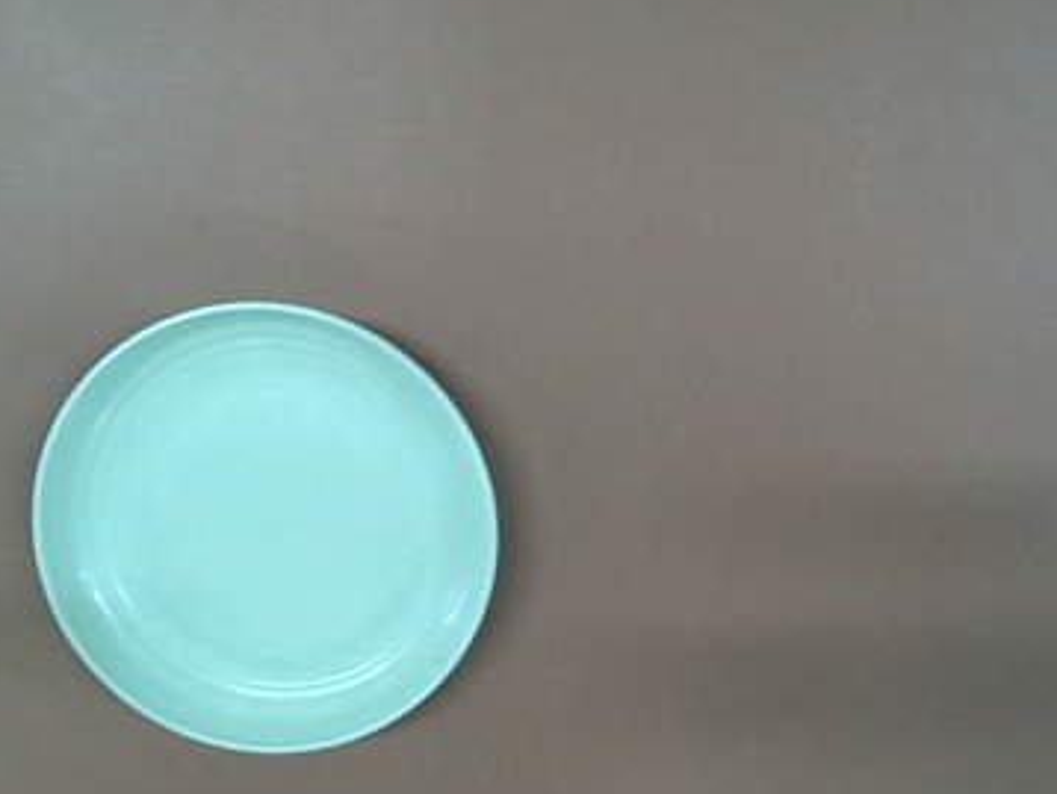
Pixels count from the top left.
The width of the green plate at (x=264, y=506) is 19.8 centimetres.
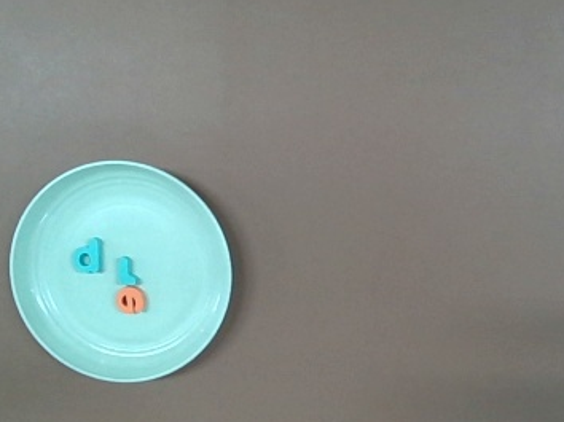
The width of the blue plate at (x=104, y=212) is 19.9 centimetres.
